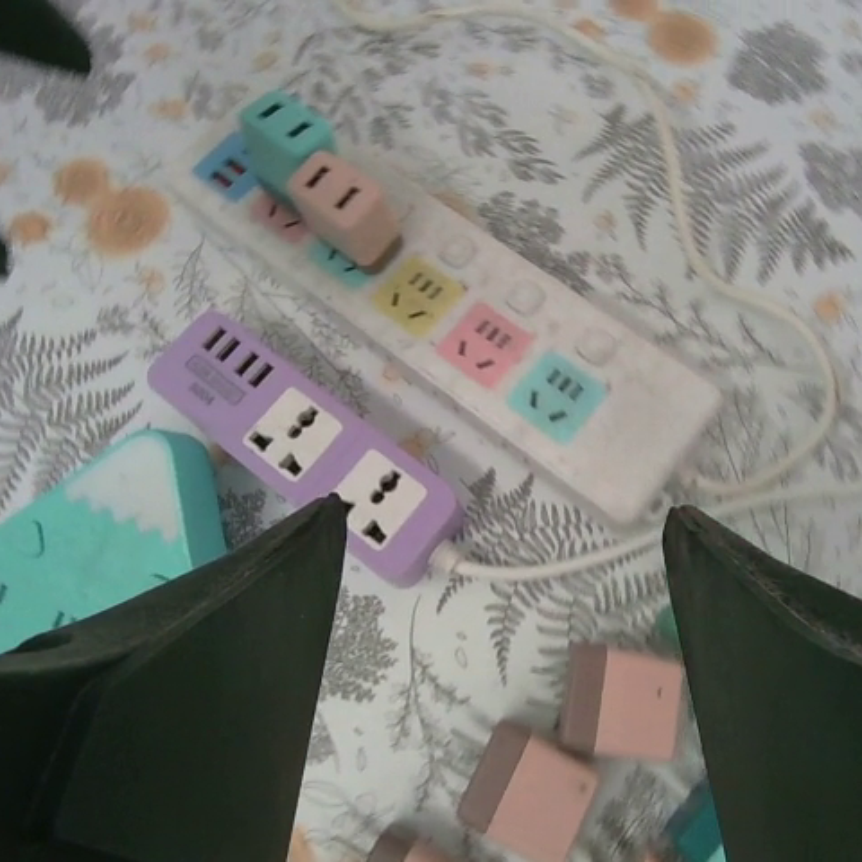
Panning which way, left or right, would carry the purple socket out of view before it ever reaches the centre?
right

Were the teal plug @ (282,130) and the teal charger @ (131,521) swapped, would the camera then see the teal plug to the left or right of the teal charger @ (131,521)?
left

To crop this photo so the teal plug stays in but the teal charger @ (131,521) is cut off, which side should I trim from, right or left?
left

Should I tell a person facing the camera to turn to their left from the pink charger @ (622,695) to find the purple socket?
no

